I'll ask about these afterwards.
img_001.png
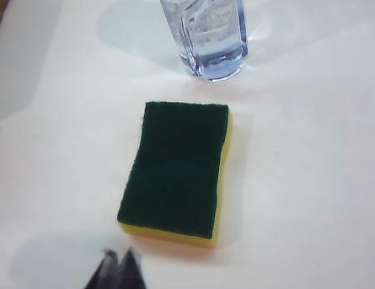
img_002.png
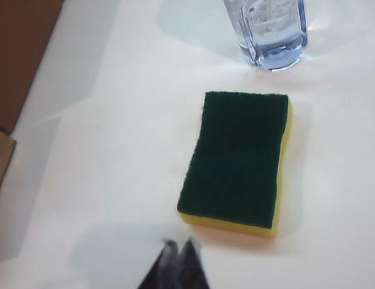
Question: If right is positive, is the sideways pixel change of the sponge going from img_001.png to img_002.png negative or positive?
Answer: positive

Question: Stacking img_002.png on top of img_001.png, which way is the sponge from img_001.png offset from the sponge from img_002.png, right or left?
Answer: left

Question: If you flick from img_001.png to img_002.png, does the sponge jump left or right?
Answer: right

